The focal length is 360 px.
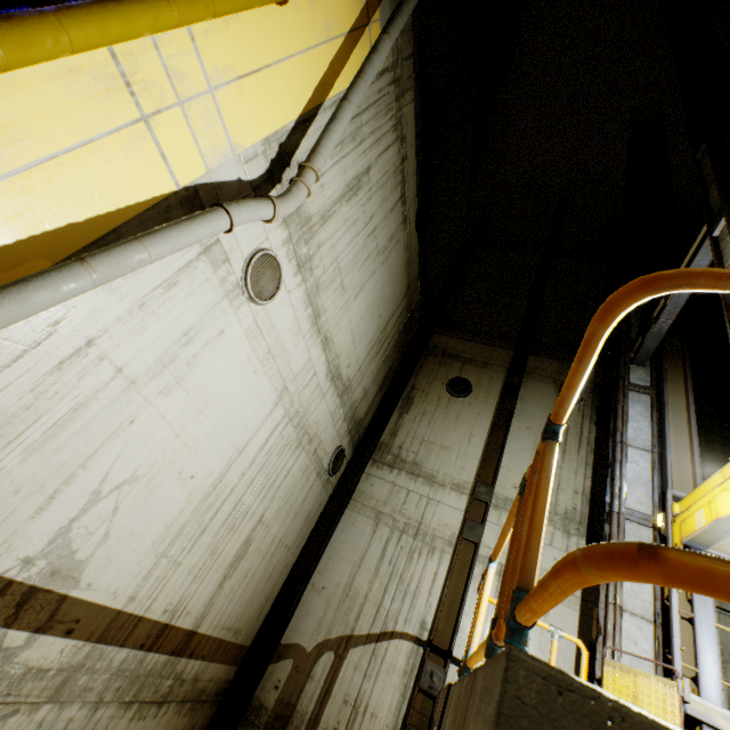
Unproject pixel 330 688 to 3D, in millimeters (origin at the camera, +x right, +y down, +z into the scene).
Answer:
(-699, 6496, 7332)

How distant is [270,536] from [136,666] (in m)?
2.82

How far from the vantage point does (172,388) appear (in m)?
4.45

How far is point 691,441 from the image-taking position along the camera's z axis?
6.91m

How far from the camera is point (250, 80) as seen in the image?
4.38 metres

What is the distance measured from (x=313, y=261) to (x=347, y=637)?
25.7 feet

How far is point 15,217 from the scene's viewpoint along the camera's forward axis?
9.15 ft

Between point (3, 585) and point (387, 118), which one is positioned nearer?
point (3, 585)

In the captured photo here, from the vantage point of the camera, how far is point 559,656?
720cm

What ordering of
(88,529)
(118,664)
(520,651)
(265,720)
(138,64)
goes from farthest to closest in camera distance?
(265,720) → (118,664) → (88,529) → (138,64) → (520,651)

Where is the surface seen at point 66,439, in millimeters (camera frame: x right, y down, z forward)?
(-2863, 717, 3504)

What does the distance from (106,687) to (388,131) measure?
10337 mm

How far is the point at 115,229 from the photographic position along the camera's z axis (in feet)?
11.3

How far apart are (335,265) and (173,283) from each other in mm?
3607

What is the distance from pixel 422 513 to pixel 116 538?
22.9 ft

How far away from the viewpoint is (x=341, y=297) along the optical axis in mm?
7715

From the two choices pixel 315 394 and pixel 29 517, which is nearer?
pixel 29 517

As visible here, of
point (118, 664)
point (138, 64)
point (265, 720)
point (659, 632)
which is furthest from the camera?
point (265, 720)

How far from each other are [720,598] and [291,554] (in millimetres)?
9146

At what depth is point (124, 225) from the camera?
351 centimetres

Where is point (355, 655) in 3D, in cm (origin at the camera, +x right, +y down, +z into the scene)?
(-20, 607, 763)

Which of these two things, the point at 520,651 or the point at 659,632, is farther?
the point at 659,632

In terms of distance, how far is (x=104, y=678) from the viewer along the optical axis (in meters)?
4.58
